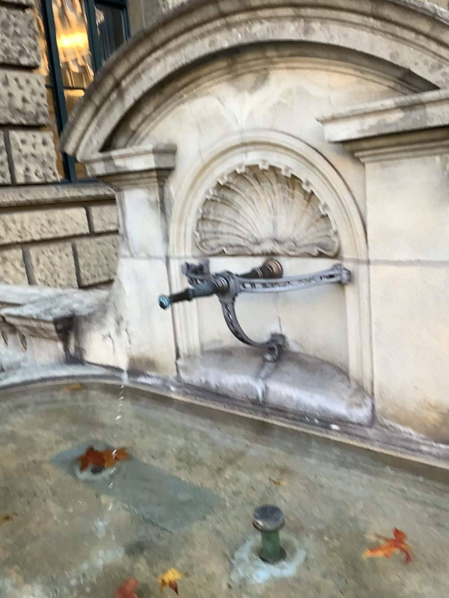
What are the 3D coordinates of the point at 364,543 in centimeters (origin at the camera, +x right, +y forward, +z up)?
(35, 139, -62)

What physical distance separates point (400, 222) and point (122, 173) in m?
1.20

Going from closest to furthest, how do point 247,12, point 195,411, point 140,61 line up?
point 247,12 < point 140,61 < point 195,411

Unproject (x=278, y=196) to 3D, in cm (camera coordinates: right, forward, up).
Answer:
(20, 201, 37)

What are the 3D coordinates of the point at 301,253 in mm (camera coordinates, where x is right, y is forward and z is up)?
(281, 2005, 166)

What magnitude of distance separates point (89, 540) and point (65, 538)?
7 centimetres

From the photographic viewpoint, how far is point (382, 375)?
5.76ft

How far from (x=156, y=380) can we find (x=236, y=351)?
470 millimetres

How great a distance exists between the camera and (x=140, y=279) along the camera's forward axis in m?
2.42

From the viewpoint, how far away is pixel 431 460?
168cm

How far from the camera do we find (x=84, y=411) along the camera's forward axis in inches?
115

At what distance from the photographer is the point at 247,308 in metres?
2.23

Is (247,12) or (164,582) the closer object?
(164,582)

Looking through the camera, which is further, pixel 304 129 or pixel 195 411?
pixel 195 411

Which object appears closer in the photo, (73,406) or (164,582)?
(164,582)

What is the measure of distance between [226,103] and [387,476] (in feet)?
4.54

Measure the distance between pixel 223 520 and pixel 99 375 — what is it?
938mm

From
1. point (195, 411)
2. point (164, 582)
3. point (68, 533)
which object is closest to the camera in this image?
point (164, 582)

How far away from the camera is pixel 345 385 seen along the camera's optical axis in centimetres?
189

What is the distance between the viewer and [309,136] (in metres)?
1.78

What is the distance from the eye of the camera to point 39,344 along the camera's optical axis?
2959mm

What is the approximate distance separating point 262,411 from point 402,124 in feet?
3.79

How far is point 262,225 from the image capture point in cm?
211
